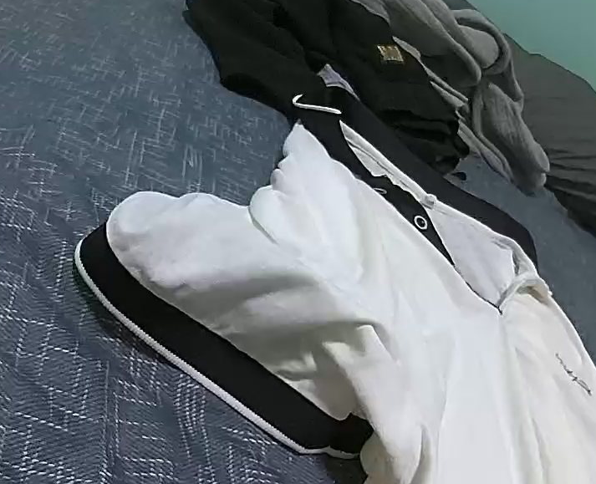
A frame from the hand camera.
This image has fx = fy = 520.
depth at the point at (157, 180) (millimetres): 235
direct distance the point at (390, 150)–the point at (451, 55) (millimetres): 317
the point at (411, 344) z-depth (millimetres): 251
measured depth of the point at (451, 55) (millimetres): 638
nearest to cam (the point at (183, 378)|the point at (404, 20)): point at (183, 378)
